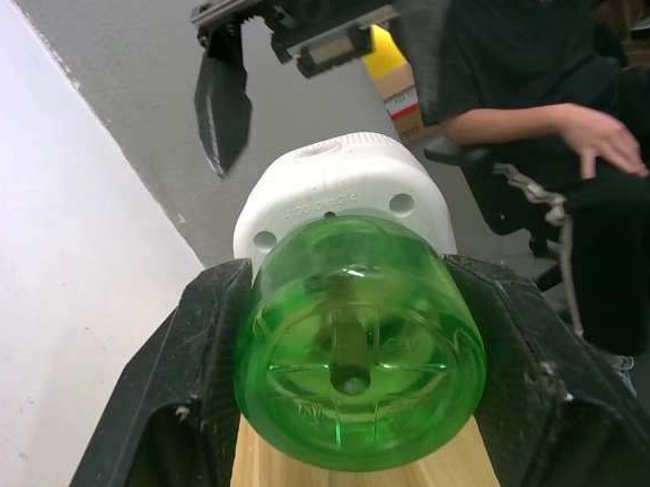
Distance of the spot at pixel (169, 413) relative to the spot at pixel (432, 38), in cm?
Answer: 12.8 cm
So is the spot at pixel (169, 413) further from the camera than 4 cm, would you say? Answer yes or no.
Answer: yes
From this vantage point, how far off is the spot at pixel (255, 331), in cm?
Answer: 7.4 cm
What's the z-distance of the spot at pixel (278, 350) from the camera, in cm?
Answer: 7.4 cm
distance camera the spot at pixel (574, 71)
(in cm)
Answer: 92.7 cm
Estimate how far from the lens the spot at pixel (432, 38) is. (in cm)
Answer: 13.7 cm
